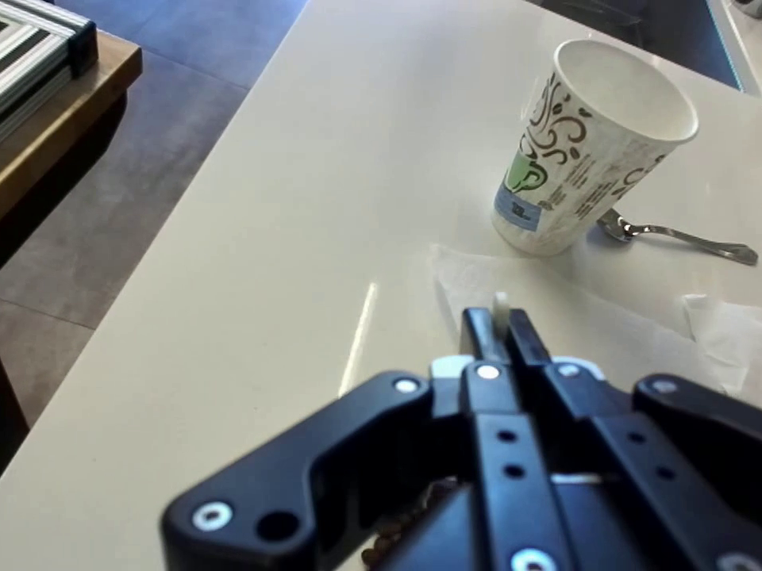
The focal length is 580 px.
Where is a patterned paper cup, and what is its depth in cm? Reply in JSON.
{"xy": [613, 120], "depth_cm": 29.0}
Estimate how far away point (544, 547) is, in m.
0.071
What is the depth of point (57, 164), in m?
0.497
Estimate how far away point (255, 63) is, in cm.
181.1
